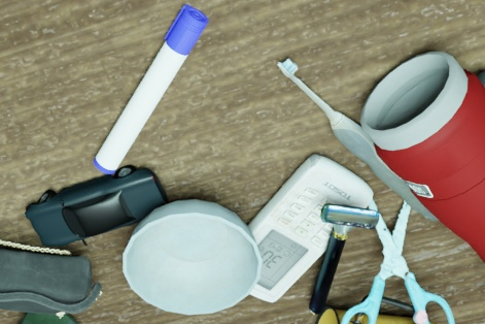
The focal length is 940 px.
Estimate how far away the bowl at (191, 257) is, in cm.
73.2
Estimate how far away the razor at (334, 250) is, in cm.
74.6
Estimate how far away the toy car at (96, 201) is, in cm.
73.9
